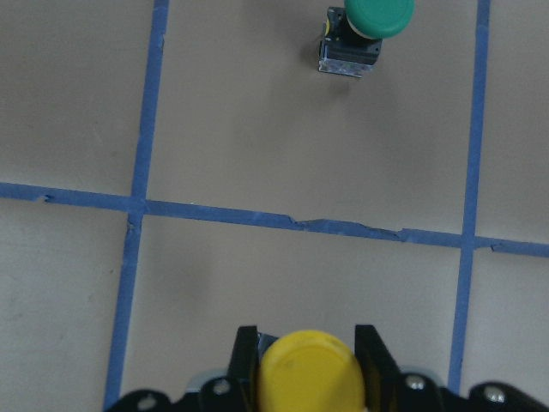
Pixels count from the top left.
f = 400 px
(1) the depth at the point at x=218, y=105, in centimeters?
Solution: 27.6
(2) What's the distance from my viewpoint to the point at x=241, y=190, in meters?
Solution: 0.276
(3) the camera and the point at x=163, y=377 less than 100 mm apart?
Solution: nope
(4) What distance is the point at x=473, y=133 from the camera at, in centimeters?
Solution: 29.5
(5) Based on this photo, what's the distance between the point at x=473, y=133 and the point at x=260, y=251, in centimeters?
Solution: 18.0
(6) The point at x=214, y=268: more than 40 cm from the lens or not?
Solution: nope
